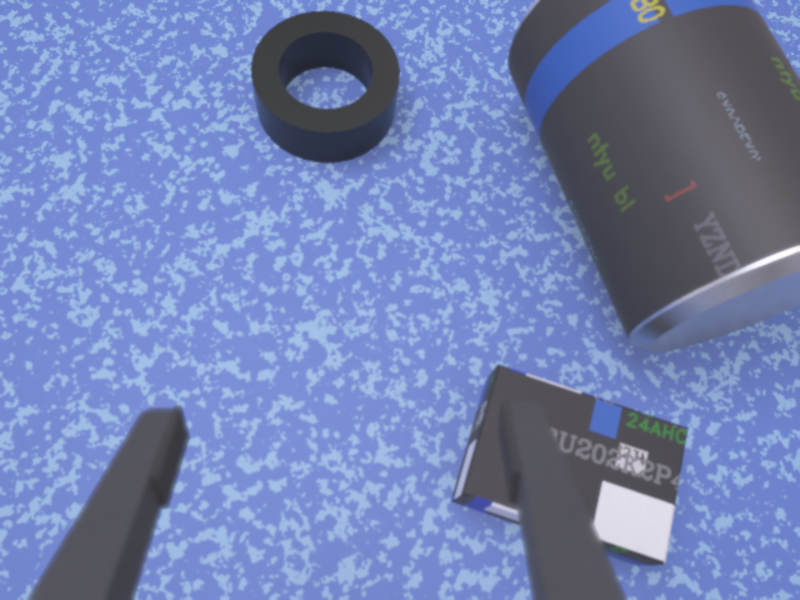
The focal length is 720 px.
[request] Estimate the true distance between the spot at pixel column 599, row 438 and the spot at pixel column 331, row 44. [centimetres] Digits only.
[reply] 16.2
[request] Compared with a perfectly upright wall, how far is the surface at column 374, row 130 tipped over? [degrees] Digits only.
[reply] 0
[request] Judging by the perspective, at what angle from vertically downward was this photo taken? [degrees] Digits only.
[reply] 22
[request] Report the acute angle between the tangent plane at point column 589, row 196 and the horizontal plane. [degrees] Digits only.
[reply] 84
